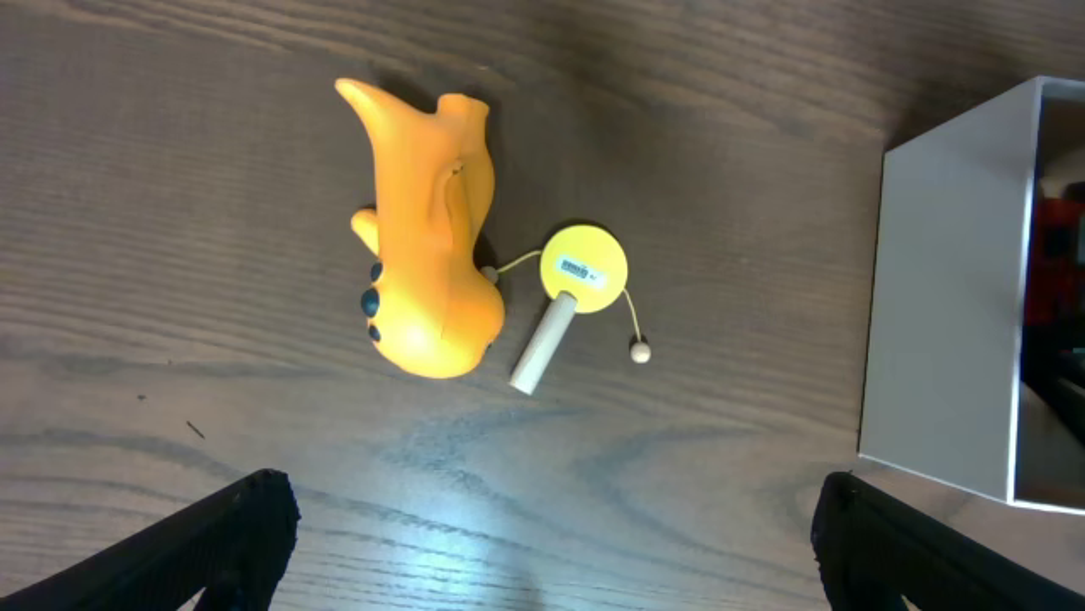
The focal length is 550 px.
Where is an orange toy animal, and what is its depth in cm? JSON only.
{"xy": [431, 302], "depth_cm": 25.2}
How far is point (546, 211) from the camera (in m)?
0.324
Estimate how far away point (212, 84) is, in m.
0.317
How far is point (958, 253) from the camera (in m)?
0.264
